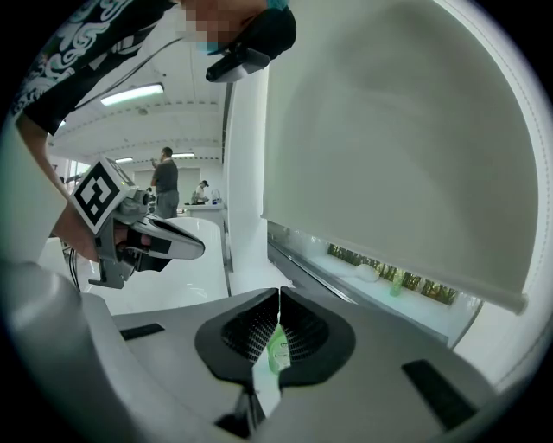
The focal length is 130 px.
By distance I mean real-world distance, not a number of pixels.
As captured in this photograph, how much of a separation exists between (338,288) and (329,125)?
1.885 ft

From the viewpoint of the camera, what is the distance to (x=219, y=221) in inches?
69.31

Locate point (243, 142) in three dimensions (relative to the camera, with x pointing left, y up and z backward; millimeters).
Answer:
(184, 430, -641)

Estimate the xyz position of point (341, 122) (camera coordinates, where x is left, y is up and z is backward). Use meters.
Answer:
(-0.142, 0.216, -0.229)

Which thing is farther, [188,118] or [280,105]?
[188,118]

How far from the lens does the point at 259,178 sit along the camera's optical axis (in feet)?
2.368

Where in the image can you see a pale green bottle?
(396, 282)

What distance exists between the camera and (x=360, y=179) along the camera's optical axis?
0.212 m

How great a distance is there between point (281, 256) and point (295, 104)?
82.1 cm

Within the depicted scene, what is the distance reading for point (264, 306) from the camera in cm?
8.2

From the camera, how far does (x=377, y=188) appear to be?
0.184 m

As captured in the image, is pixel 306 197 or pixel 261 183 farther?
pixel 261 183

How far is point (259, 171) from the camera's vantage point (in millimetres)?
712

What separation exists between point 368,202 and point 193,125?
4.846 m

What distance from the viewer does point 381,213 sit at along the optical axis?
180 mm

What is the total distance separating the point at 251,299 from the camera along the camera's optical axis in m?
0.080

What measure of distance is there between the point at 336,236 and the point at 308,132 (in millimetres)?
303

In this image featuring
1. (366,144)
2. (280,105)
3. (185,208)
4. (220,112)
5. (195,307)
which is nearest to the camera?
(195,307)
